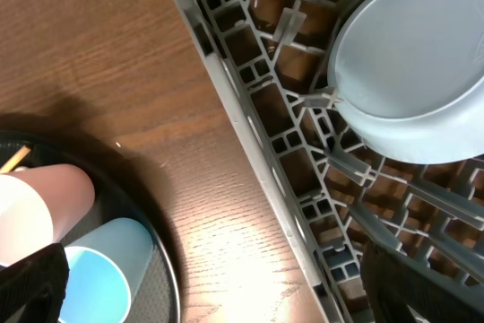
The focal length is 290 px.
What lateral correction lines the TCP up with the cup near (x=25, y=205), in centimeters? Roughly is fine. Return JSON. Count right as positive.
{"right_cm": -15}
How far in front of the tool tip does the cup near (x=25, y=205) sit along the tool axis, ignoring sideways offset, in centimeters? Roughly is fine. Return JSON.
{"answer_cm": 12}
